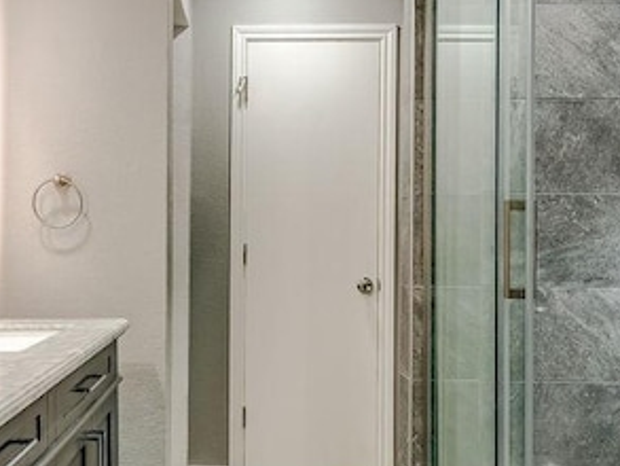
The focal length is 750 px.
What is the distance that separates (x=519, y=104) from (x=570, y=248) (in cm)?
78

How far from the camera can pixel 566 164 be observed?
254 cm

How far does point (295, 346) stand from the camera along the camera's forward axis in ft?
11.6

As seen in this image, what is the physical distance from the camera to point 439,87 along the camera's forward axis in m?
2.50

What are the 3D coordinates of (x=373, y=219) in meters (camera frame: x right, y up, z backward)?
(0.29, 0.06, -3.57)

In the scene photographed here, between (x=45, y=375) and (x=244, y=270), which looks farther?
(x=244, y=270)

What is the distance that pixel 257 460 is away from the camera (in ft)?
11.5

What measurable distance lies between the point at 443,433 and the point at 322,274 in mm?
1274

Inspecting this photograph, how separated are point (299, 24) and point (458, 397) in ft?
6.56

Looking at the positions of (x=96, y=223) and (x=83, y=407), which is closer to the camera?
(x=83, y=407)

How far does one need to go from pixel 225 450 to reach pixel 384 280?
1.09 meters

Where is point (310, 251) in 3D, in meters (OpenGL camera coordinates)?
(-0.01, -0.09, -3.56)

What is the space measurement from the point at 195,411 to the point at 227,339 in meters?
0.37

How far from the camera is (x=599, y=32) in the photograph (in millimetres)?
2573

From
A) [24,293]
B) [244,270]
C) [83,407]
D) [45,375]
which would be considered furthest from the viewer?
[244,270]

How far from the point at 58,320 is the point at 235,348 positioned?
1389 millimetres

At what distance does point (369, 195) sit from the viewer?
3570 millimetres

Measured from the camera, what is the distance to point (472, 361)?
85.5 inches

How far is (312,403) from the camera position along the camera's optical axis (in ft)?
11.6

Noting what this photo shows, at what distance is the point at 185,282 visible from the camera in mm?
3366

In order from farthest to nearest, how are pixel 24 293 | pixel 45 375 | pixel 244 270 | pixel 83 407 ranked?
1. pixel 244 270
2. pixel 24 293
3. pixel 83 407
4. pixel 45 375

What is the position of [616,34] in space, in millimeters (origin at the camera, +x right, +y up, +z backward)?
(975, 633, -2570)
